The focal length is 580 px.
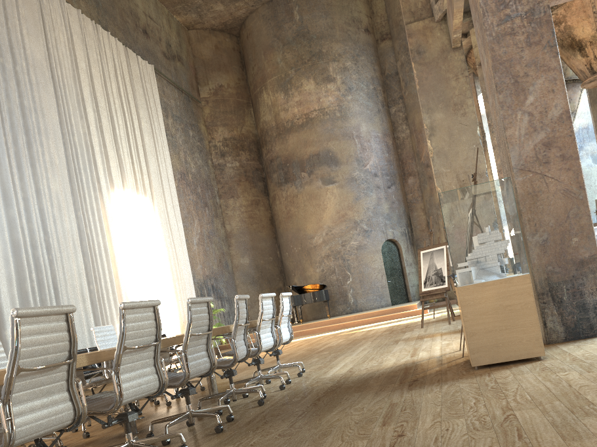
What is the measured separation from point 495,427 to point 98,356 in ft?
7.42

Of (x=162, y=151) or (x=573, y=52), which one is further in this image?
(x=162, y=151)

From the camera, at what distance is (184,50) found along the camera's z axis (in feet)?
69.6

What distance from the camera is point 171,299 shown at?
15225mm

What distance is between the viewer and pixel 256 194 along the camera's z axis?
21903mm

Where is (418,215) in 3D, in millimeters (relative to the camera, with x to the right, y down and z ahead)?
(4360, -278, 21099)

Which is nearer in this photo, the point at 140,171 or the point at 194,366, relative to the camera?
the point at 194,366

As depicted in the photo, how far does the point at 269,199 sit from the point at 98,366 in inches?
515

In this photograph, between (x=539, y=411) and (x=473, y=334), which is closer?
(x=539, y=411)

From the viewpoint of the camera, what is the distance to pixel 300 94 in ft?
67.5

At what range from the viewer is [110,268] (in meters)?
12.7

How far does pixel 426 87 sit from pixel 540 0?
23.8 ft

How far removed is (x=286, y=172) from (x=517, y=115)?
15.2m

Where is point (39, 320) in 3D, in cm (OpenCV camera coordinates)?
(-120, 45, 265)

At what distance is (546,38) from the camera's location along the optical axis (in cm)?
582

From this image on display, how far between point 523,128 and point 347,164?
47.0 ft

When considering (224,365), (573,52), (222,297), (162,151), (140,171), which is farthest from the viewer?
(222,297)

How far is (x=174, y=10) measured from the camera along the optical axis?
67.9 ft

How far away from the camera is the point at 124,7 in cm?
1729

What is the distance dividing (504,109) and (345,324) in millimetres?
11810

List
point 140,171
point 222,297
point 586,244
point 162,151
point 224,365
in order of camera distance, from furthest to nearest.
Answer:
point 222,297 > point 162,151 > point 140,171 > point 586,244 > point 224,365

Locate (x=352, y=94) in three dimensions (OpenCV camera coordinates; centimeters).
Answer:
(186, -438, 2058)

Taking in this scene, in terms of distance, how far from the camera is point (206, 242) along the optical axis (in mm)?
18969
